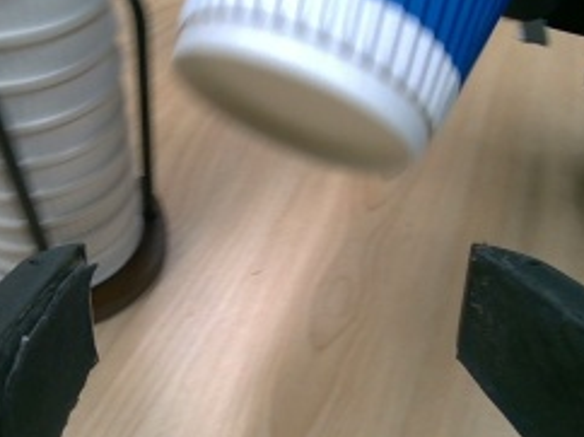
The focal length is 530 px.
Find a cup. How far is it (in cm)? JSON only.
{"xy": [329, 44], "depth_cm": 8.4}
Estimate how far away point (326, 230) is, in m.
0.28
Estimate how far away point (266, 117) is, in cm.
10.7
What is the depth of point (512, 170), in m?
0.32
